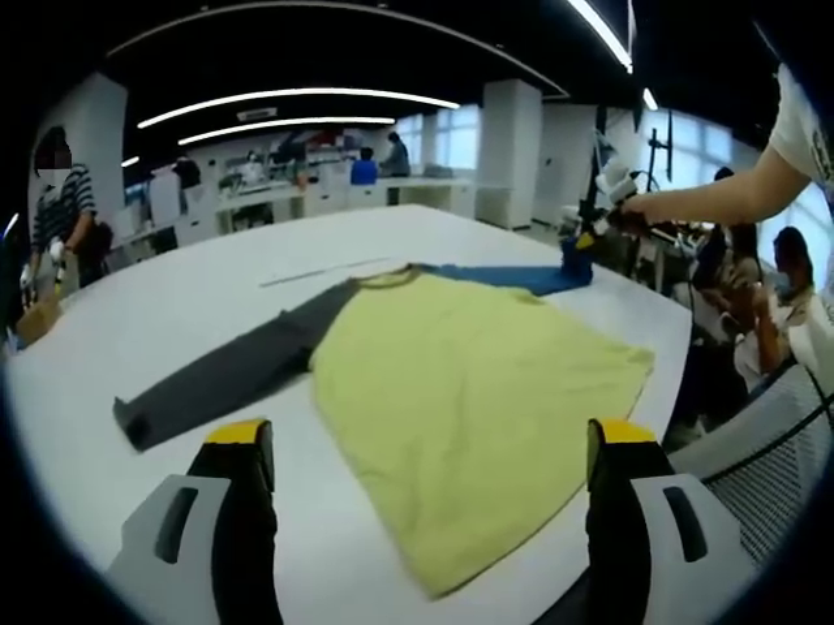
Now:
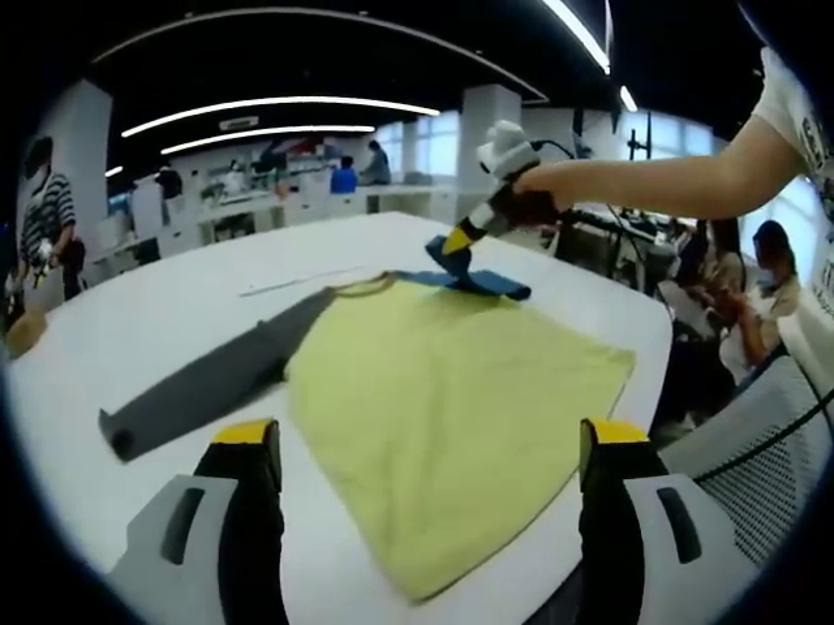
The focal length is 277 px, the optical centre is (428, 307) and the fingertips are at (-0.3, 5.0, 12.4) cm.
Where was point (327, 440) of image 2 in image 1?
[351, 431]
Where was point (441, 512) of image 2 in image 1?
[463, 506]
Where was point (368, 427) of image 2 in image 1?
[392, 419]
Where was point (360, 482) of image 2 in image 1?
[382, 474]
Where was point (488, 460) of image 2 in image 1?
[510, 455]
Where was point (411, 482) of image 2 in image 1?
[433, 475]
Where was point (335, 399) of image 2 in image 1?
[360, 390]
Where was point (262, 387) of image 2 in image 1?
[286, 377]
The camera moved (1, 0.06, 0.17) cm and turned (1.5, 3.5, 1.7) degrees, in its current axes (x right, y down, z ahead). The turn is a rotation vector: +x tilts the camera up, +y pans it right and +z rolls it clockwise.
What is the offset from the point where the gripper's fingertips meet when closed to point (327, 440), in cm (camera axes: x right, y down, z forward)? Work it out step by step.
Match in image 1: (351, 431)
Lens distortion: too large to triangulate
Depth by eye ≈ 20.3 cm
Right of the camera ≈ -8.6 cm
Down from the camera ≈ 11.3 cm
From the fingertips = (right, down, depth) − fingertips = (-8.6, 11.3, 20.3) − (-0.3, 5.0, 12.4) = (-8.3, 6.3, 7.9) cm
Would the fingertips close on that exact spot? no
